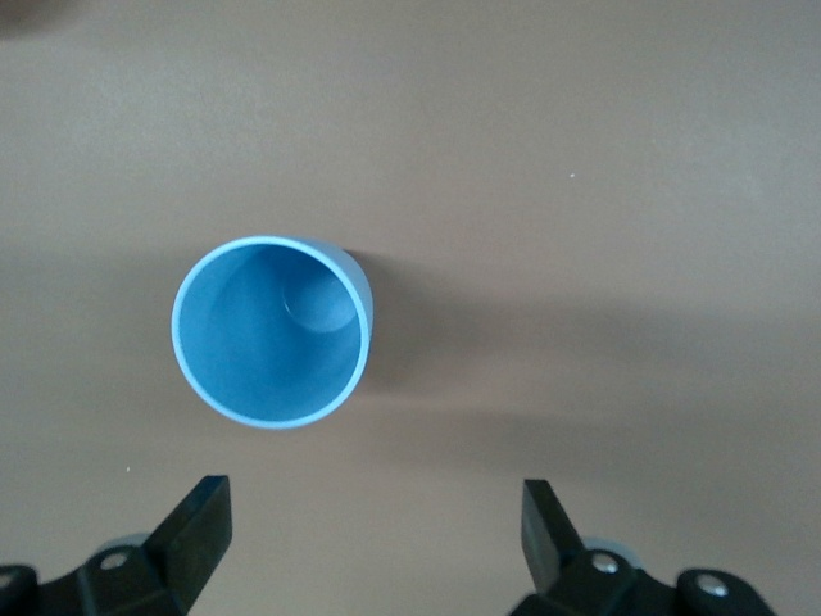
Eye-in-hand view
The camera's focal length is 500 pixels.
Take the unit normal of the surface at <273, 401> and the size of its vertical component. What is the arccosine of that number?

87 degrees

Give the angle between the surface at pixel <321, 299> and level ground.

2 degrees

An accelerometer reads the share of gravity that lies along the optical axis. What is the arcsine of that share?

78 degrees

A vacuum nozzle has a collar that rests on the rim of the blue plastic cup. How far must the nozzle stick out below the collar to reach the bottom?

103 mm

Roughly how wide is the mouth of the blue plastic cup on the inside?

74 mm

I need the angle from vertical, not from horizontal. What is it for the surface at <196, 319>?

4 degrees

